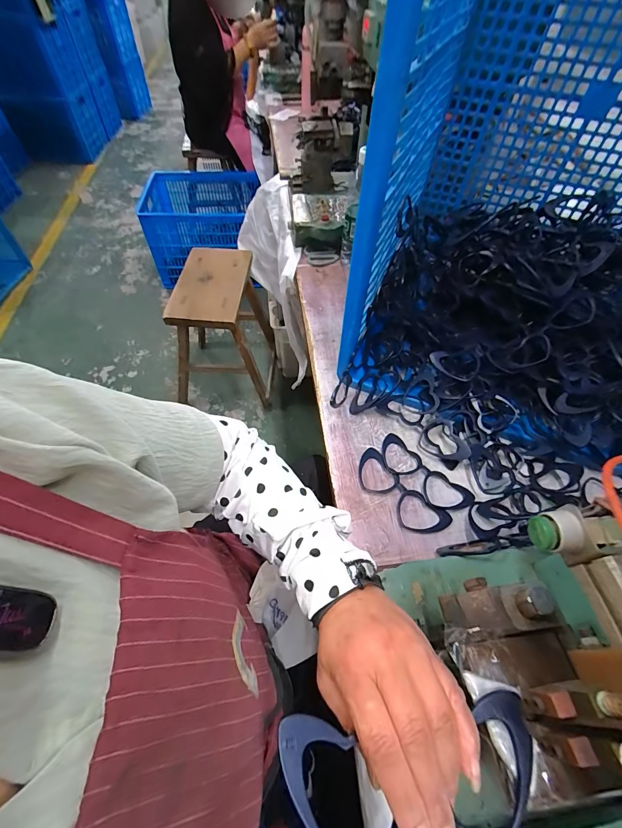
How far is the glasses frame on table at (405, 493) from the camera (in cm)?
48.6
